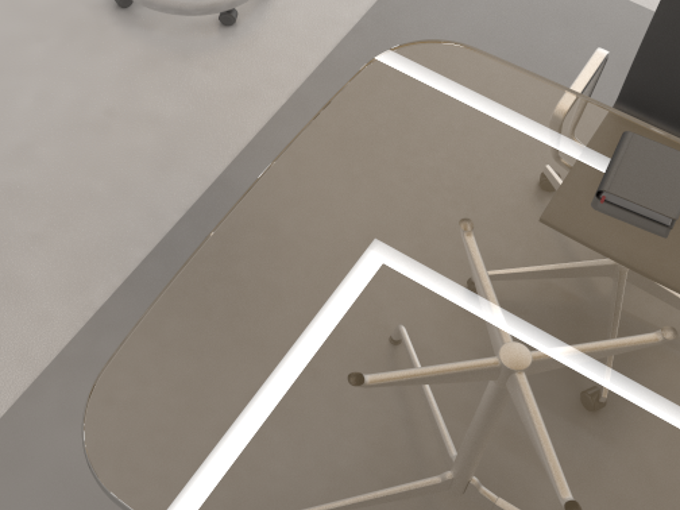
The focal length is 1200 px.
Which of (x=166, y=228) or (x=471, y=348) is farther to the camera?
(x=166, y=228)

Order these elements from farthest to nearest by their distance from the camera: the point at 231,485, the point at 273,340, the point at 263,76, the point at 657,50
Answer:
the point at 263,76, the point at 657,50, the point at 273,340, the point at 231,485

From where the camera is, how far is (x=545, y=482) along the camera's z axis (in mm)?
2111

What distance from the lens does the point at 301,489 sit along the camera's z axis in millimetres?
2047

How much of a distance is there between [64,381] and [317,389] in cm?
99

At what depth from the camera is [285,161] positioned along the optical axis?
2.46 meters

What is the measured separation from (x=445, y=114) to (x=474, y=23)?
1304mm

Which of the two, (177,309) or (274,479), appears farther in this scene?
(177,309)

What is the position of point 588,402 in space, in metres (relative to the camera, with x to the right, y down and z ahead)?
(0.44, 0.27, 2.21)

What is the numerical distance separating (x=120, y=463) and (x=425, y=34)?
211cm

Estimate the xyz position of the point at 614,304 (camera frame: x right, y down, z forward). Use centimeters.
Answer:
(52, 9, 235)

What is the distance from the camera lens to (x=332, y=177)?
8.03 feet

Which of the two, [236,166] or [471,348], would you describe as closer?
[471,348]

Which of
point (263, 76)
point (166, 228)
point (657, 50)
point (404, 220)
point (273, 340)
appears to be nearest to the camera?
point (273, 340)

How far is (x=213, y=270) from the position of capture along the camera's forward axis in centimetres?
228

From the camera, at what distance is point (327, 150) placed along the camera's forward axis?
249 centimetres

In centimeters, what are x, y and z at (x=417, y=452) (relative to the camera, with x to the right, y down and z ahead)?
(13, 34, 211)

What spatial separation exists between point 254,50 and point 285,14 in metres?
0.19

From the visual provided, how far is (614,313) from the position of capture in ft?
7.65

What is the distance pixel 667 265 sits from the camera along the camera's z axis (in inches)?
95.0

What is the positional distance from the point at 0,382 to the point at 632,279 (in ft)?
4.95

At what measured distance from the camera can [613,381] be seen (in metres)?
2.25

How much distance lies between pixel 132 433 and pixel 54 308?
105cm
